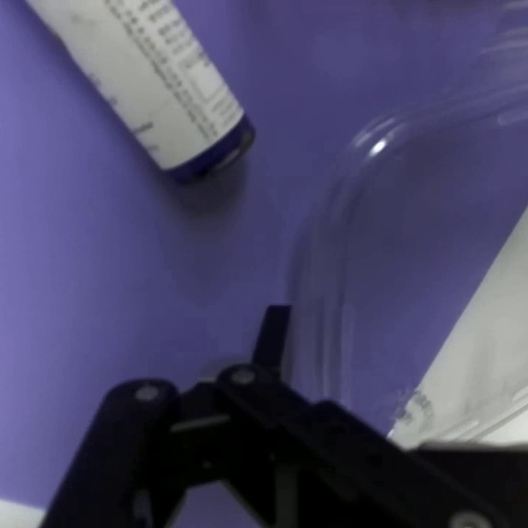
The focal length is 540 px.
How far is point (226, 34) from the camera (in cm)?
14.0
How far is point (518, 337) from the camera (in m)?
0.23
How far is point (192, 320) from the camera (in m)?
0.15
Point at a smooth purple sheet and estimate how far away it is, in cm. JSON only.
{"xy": [70, 277], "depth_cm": 13.3}
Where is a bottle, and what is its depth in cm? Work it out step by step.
Pixel: (128, 39)
Edge pixels: (106, 100), (191, 32)
Span in the image = √((191 - 106)² + (100 - 32)²) = 109 px
Physical span ≈ 2.3 cm
Distance from the camera = focal length · physical span / span in the image = 540 · 2.3 / 109 = 11.4 cm
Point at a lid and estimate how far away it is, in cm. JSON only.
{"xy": [487, 224], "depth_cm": 20.7}
